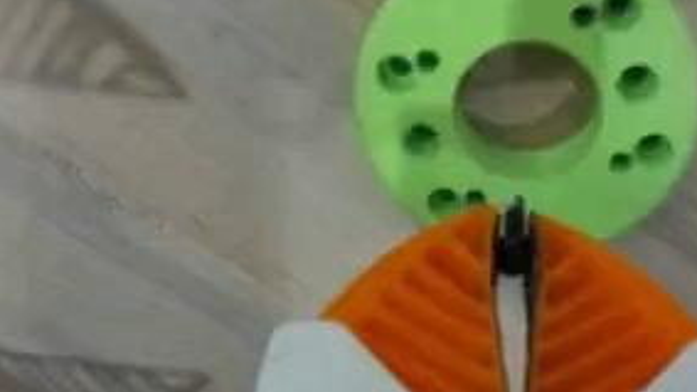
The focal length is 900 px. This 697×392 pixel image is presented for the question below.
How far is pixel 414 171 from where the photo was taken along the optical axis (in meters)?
0.240

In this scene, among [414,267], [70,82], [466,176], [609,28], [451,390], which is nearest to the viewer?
[451,390]

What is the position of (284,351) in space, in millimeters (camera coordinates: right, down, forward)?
(-10, 26, 156)

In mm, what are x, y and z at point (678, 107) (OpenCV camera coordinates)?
(83, -23, 217)

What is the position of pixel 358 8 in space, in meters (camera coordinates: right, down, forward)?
(0.003, -0.050, 0.243)

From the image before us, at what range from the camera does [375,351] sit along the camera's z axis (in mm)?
160

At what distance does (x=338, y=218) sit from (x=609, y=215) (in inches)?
3.27

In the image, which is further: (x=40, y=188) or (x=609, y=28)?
(x=40, y=188)

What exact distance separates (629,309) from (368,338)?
49 mm

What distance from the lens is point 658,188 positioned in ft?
0.753

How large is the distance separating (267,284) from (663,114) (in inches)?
5.42

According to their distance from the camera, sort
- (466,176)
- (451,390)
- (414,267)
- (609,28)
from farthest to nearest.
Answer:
(466,176), (609,28), (414,267), (451,390)

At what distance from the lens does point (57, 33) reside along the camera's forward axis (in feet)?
0.868

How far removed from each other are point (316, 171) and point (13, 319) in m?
0.122

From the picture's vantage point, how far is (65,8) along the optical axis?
26.0 centimetres

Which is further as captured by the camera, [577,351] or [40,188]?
[40,188]

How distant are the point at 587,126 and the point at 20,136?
165 millimetres

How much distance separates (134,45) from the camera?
10.31 inches

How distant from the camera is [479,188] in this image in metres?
0.239

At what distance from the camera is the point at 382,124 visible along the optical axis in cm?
23.5

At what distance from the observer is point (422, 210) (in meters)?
0.244

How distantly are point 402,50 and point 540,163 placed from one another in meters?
0.051

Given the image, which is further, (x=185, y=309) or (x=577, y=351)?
(x=185, y=309)
